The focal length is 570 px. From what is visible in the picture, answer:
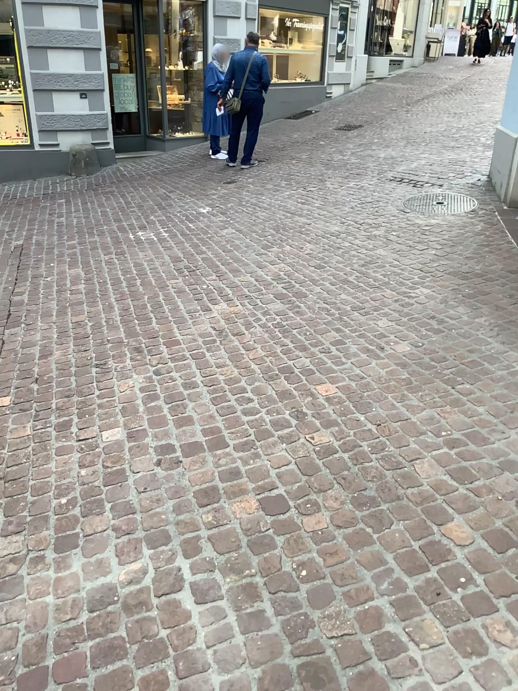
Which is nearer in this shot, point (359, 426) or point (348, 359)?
point (359, 426)

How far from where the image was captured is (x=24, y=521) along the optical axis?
212 centimetres

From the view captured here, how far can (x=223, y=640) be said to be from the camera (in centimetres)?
162

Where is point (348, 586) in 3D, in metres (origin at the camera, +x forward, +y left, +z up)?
(1.76, -0.28, -0.76)

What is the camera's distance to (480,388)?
2760 millimetres

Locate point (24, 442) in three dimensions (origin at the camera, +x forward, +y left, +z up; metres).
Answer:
(2.58, 1.05, -0.47)

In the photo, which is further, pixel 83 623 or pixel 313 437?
pixel 313 437

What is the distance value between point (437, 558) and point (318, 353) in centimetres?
149

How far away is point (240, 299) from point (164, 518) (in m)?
2.07

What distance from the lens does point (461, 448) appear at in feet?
7.71

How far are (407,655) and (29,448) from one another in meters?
1.76

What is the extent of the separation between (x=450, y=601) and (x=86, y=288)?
3.45 meters

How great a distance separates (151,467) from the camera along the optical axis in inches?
92.7

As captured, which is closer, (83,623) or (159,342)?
(83,623)

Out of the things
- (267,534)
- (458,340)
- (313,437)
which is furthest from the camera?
(458,340)

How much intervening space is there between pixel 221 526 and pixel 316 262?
9.30 feet

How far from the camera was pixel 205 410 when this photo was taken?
271 centimetres

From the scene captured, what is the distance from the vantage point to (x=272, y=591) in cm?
176

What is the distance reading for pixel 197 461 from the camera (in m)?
2.37

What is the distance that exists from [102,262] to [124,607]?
3.62 metres

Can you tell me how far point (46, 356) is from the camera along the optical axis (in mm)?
3365

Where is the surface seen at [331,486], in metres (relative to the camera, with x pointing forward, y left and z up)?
(2.18, -0.28, -0.56)

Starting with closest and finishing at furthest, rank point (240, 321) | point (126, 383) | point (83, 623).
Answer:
point (83, 623)
point (126, 383)
point (240, 321)
